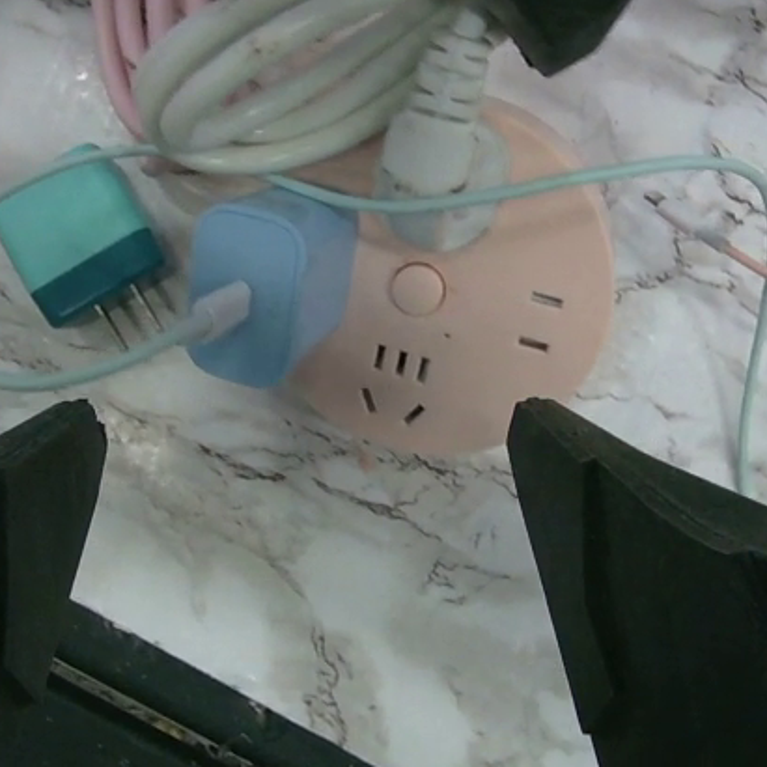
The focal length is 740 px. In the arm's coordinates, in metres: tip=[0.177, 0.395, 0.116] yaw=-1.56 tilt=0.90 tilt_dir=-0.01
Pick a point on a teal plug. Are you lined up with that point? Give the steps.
Teal plug: at (75, 234)
Where the gripper would land if lowered vertically: (308, 396)
Error right in the image ≈ -0.069 m
Error up in the image ≈ 0.049 m
Image right, in the arm's axes = (cos(yaw), sin(yaw)) = (cos(-1.56), sin(-1.56)) = (0.011, -1.000)
Image up, in the arm's axes = (-sin(yaw), cos(yaw)) = (1.000, 0.011)
Move = error right · image right + error up · image up = -0.069 · (0.011, -1.000) + 0.049 · (1.000, 0.011) = (0.048, 0.070) m
New position = tip + move = (0.177, 0.395) + (0.048, 0.070) = (0.225, 0.465) m
Distance to move = √(0.048² + 0.070²) = 0.085 m
Lined up (within 0.02 m)? 0.085 ≥ 0.02, so no
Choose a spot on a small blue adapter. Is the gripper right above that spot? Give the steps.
Small blue adapter: at (282, 243)
Where the gripper would land if lowered vertically: (308, 396)
Error right in the image ≈ -0.006 m
Error up in the image ≈ 0.038 m
Image right, in the arm's axes = (cos(yaw), sin(yaw)) = (cos(-1.56), sin(-1.56)) = (0.011, -1.000)
Image up, in the arm's axes = (-sin(yaw), cos(yaw)) = (1.000, 0.011)
Move = error right · image right + error up · image up = -0.006 · (0.011, -1.000) + 0.038 · (1.000, 0.011) = (0.038, 0.006) m
New position = tip + move = (0.177, 0.395) + (0.038, 0.006) = (0.215, 0.401) m
Distance to move = √(0.038² + 0.006²) = 0.038 m
Lined up (within 0.02 m)? 0.038 ≥ 0.02, so no
